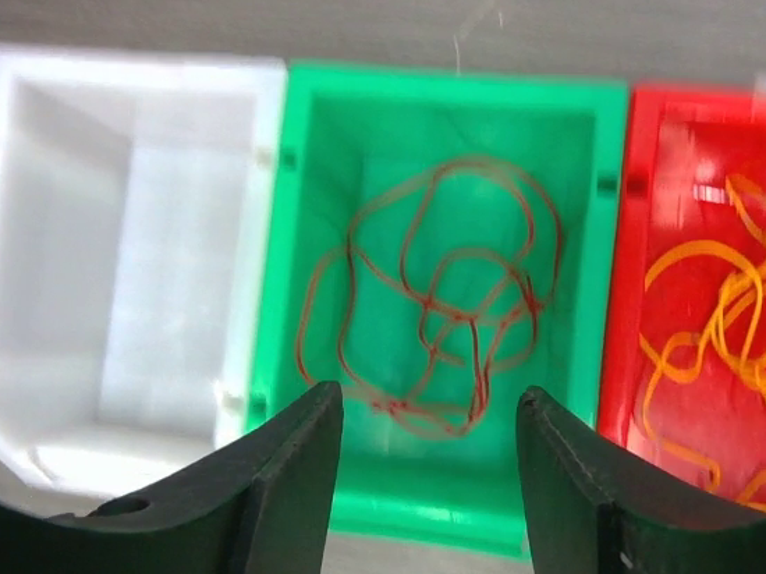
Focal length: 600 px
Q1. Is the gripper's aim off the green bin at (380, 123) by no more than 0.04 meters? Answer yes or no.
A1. Yes

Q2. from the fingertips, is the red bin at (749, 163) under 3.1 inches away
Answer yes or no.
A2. No

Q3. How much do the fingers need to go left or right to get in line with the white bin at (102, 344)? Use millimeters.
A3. Left: 163 millimeters

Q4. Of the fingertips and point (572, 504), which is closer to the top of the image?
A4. The fingertips

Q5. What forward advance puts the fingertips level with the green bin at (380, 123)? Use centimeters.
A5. 13.0 centimeters

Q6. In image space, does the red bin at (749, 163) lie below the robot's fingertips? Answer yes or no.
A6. No

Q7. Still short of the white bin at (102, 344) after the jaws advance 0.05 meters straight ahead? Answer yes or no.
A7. Yes

